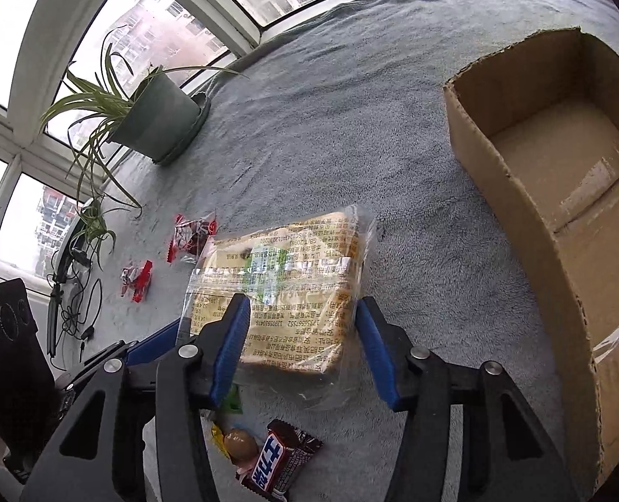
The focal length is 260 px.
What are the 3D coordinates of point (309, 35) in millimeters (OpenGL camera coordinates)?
(3, 321, -296)

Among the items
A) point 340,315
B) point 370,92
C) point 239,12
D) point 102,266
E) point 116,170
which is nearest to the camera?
point 340,315

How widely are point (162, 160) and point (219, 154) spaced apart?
0.150 m

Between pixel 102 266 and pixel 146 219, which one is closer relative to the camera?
pixel 146 219

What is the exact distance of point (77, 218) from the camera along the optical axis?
0.452m

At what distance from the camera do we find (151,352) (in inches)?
5.42

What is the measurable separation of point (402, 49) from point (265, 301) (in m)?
0.274

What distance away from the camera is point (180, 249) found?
23.6 centimetres

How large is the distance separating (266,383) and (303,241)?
0.108m

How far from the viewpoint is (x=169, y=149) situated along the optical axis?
35.3 cm

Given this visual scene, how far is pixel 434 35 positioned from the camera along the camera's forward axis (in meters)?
0.186

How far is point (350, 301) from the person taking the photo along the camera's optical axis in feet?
0.383

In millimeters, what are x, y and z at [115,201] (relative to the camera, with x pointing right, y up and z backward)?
(-475, 115, -507)

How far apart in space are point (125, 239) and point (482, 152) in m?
0.511

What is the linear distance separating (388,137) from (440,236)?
90 mm

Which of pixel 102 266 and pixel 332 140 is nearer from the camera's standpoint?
pixel 332 140

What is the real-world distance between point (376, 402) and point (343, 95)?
25.5 cm

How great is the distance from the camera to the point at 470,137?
99 mm

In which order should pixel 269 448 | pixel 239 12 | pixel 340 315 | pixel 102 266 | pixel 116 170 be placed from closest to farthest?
pixel 340 315 < pixel 269 448 < pixel 239 12 < pixel 102 266 < pixel 116 170

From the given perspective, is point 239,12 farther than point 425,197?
Yes

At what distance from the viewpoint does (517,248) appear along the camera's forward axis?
0.358 ft

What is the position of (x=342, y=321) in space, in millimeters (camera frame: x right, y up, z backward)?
(15, -31, -113)

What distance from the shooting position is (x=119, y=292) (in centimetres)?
35.0
